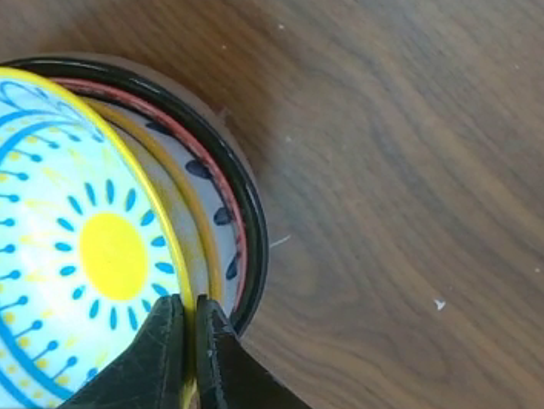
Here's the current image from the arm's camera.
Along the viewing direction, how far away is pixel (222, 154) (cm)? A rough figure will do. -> 18 centimeters
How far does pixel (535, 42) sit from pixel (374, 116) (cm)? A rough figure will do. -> 6 centimeters
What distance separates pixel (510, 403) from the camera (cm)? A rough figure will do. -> 30 centimeters
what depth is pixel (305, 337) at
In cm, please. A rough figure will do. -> 29 centimeters
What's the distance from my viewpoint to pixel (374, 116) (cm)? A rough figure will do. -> 25 centimeters
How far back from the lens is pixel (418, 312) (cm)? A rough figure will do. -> 28 centimeters
